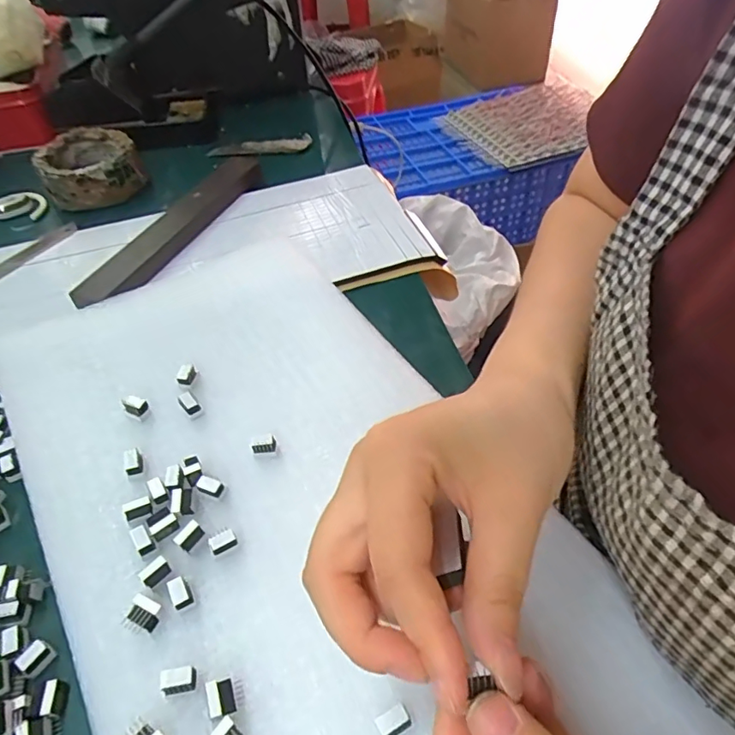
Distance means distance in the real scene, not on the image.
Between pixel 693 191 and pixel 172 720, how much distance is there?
276 millimetres

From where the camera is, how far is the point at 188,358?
0.32 meters

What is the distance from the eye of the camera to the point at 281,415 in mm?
301

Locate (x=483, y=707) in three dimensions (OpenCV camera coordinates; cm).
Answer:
(3.3, 9.5, 14.8)

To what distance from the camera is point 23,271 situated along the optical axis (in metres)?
0.40

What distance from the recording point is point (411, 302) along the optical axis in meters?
0.38

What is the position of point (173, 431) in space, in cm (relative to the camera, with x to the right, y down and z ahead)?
(-10.6, 3.5, 29.0)

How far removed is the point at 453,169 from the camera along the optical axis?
45.25 inches

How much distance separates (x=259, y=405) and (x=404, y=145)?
1100mm

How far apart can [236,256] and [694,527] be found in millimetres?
344

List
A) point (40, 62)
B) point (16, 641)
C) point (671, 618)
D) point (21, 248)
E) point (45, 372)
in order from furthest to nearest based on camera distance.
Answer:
point (40, 62)
point (21, 248)
point (45, 372)
point (16, 641)
point (671, 618)

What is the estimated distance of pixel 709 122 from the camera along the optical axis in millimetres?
183

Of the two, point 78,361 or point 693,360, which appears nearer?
point 693,360

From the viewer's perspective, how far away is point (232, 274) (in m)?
0.39

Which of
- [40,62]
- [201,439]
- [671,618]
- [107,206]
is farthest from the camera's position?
[40,62]

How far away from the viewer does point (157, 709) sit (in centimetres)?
20.4

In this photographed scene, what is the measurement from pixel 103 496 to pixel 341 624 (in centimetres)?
15.8

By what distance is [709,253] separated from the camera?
0.592ft

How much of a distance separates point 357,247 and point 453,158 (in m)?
0.87

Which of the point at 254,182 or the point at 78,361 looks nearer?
the point at 78,361

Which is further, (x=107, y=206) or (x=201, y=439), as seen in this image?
(x=107, y=206)

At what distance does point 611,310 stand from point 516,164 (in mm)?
1003

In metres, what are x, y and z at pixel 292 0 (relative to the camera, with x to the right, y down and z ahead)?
(-0.081, -0.399, 0.575)
